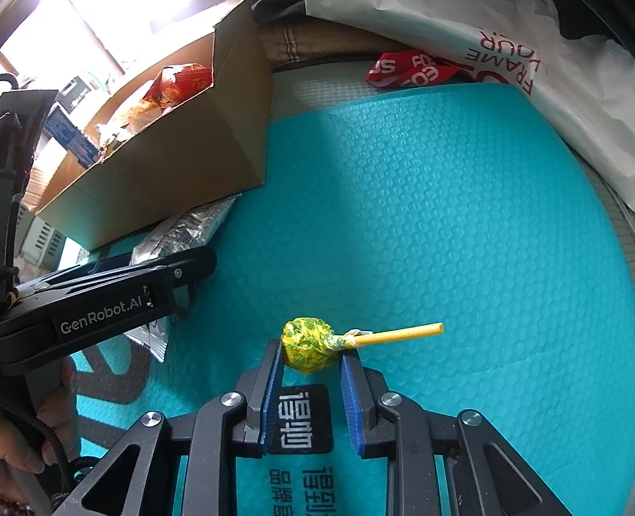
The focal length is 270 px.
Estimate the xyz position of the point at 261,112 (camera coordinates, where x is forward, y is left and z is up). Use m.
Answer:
(0.209, 0.048, 0.129)

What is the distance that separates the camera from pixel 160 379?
144mm

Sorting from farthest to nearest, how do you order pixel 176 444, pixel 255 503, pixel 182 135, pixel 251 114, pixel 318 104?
1. pixel 318 104
2. pixel 251 114
3. pixel 182 135
4. pixel 255 503
5. pixel 176 444

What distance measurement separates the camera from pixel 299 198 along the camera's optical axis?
7.02 inches

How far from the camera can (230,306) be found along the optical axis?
0.16 meters

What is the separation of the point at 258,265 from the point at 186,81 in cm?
15.0

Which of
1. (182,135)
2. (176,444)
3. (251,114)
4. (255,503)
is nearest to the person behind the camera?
(176,444)

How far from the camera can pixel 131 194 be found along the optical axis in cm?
16.1

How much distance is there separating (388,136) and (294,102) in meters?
0.12

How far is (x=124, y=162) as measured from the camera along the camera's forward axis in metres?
0.13

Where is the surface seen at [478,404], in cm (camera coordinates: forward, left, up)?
(10.3, -8.3, -7.2)

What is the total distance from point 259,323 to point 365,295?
62mm

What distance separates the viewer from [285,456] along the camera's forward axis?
0.11 meters

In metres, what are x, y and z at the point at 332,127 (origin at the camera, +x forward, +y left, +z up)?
(0.203, -0.013, 0.108)

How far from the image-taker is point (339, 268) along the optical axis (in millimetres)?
151

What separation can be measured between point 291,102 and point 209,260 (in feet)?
0.63

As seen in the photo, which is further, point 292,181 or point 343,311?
point 292,181

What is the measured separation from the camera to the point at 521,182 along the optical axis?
0.14m

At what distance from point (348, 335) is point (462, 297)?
7.2cm

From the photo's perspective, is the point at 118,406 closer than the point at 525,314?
No

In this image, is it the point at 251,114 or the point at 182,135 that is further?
the point at 251,114

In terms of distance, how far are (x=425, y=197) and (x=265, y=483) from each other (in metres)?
0.20

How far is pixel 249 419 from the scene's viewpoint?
6.6cm
